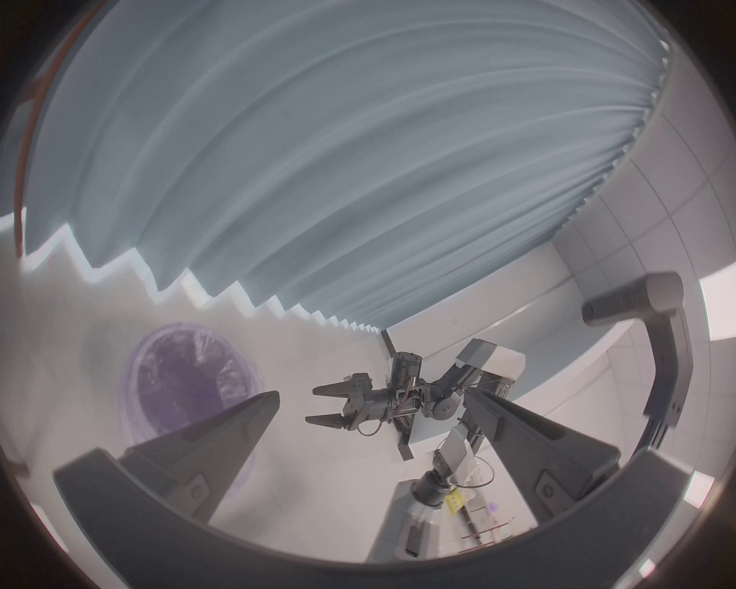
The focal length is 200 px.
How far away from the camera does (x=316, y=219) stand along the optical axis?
0.473m

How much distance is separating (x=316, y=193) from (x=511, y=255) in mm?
2202

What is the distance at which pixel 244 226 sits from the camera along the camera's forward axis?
0.458m

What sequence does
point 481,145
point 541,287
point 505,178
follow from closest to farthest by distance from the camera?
point 481,145, point 505,178, point 541,287

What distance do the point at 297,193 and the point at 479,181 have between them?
56.4 centimetres

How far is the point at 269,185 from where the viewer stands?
39.5cm

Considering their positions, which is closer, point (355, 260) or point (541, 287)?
point (355, 260)

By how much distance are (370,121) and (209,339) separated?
562 millimetres

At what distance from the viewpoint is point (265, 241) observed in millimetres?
481

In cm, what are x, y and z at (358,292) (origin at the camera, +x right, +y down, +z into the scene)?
(-6.1, -1.7, 112.3)

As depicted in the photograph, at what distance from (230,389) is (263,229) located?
38.4 centimetres

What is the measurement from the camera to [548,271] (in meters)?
1.993

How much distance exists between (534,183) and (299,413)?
145.6 cm

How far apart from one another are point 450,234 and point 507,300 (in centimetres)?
184.7

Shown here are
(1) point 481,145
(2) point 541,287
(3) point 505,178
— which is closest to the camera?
(1) point 481,145

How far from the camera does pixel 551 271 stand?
1980 mm

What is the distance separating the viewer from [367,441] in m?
0.985

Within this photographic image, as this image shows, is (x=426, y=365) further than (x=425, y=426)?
Yes

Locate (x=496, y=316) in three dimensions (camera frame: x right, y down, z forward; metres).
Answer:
(1.538, 0.265, 2.136)

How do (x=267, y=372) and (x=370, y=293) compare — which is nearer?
(x=267, y=372)

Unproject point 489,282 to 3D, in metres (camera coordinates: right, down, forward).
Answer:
(1.477, -0.159, 2.201)

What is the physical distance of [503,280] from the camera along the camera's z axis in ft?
7.059

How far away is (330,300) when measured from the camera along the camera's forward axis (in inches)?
43.01
